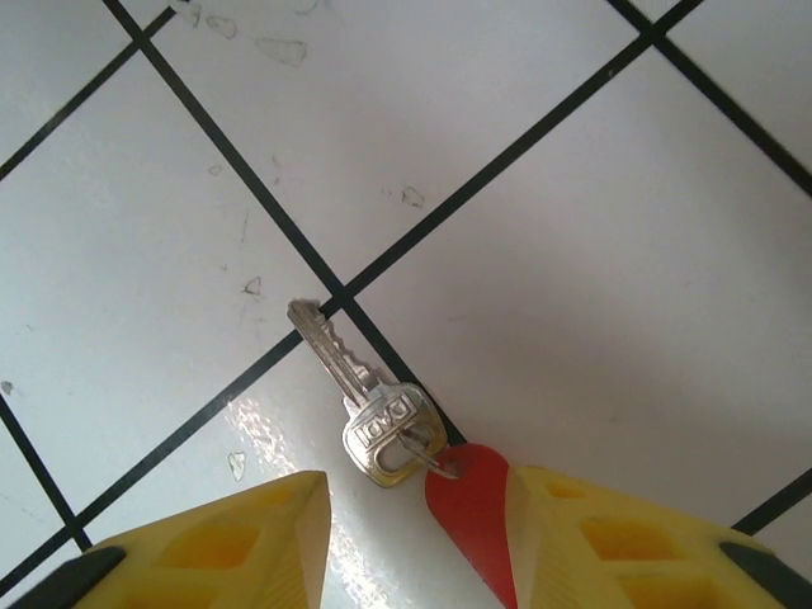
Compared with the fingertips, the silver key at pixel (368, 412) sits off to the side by 1.2 cm to the left.
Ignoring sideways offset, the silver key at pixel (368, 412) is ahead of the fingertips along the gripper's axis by 3.3 cm.
